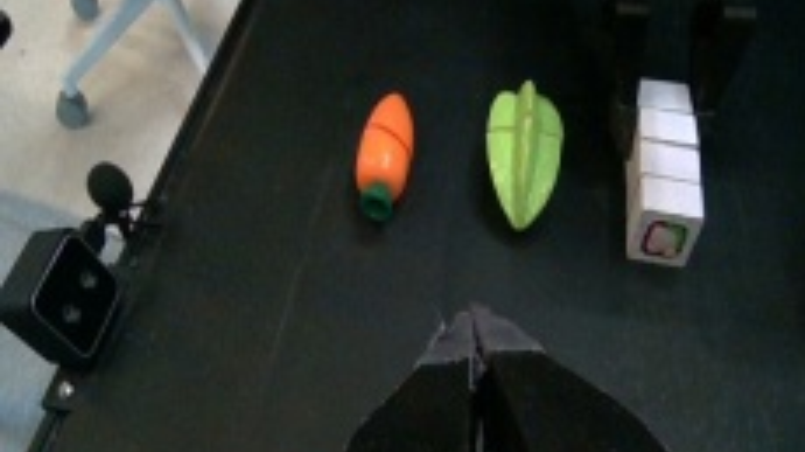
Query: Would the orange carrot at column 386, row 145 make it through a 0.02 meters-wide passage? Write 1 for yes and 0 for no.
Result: 0
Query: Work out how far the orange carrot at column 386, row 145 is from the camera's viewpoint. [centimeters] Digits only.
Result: 34.7
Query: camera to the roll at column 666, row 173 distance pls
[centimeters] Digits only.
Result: 32.0
